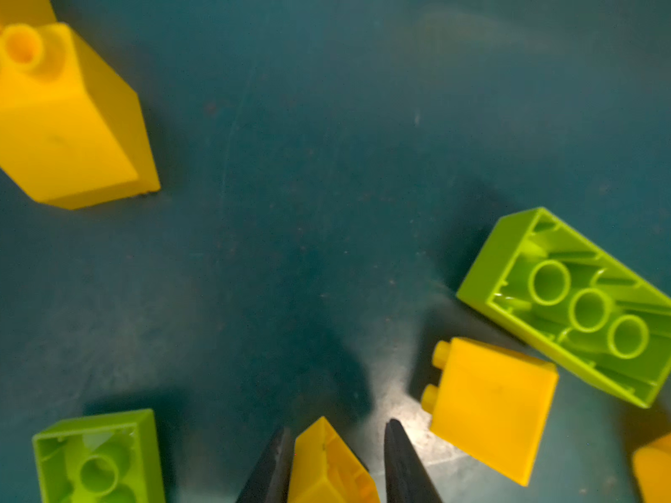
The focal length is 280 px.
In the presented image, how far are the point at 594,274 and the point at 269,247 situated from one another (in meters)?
0.11

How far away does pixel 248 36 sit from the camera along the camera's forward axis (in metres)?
0.10

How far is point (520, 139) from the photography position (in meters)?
0.11

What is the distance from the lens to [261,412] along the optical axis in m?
0.10

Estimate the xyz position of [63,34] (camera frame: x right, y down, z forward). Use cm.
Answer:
(-6.5, -4.8, 7.1)

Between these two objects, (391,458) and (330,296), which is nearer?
(391,458)

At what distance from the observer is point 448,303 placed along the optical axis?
0.351ft

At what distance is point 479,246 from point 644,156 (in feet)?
0.24

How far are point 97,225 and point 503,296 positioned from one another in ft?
0.46

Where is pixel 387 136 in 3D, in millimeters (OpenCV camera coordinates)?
(19, -38, 106)

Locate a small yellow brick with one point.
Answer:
[327, 468]

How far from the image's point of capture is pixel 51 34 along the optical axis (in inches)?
2.76

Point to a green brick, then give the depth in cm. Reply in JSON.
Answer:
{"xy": [578, 304], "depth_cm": 9.4}

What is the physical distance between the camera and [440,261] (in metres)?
0.11

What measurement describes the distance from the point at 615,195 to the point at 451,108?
2.86 inches

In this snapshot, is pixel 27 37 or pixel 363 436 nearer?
pixel 27 37

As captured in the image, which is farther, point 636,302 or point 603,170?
point 603,170

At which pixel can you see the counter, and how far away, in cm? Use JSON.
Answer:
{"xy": [327, 175], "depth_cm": 10.4}

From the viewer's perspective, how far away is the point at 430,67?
0.357 ft

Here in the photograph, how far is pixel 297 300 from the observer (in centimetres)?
10.1
